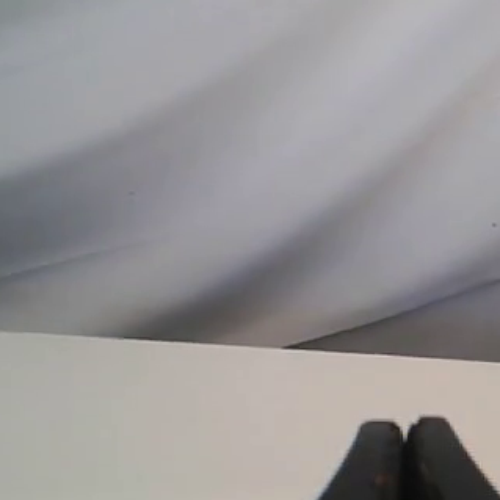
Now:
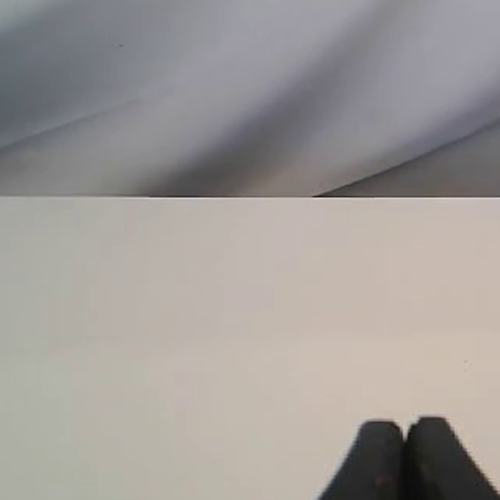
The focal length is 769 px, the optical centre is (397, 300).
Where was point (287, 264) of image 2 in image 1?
[271, 417]
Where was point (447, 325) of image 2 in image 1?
hidden
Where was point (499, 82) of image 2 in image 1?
[484, 250]
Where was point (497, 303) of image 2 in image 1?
hidden
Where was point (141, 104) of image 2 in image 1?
[143, 247]
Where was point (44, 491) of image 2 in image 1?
out of view
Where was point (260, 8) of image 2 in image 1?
[266, 170]
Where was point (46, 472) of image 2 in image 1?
out of view
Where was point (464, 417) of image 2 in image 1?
out of view
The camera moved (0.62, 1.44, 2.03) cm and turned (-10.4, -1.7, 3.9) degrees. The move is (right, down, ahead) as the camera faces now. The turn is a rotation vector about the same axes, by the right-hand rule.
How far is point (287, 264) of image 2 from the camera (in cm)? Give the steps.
In image 1: (271, 417)
Lens distortion: small
Corrected for the turn = (271, 417) rotated by (10.4, 1.7, -3.9) degrees = (299, 284)
Parallax in y = 284 - 264 = 20 px
Pixels from centre = 284 - 300 = -16 px
Depth = (focal length * move down - pixels from centre * move ahead) / parallax = (769 * 1.44 - (-16) * 2.03) / 20 = (1107.36 - (-32.48)) / 20 = 1139.84 / 20 = 57.0 cm
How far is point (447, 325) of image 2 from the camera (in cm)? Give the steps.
In image 1: hidden, so can't triangulate
Depth by eye ≈ 50.8 cm
